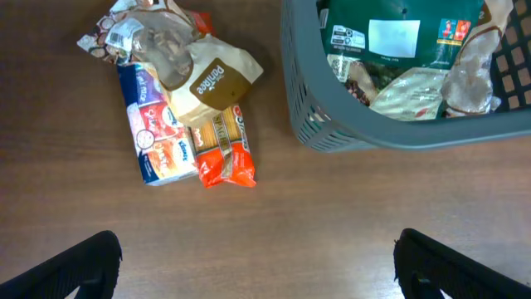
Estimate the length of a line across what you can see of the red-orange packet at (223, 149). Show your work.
True size ≈ 7.6 cm
Endpoints: (195, 157), (247, 144)
Size in pixels = √((247 - 195)² + (157 - 144)²) = 54 px
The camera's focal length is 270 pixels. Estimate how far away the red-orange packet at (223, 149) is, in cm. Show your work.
Distance from the camera = focal length · true size / size in pixels = 270 · 7.6 / 54 = 38.0 cm
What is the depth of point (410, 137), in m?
0.17
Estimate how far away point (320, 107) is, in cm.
16.4
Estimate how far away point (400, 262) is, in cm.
9.4
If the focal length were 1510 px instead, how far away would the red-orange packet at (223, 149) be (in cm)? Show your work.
Distance from the camera = focal length · true size / size in pixels = 1510 · 7.6 / 54 = 212.5 cm
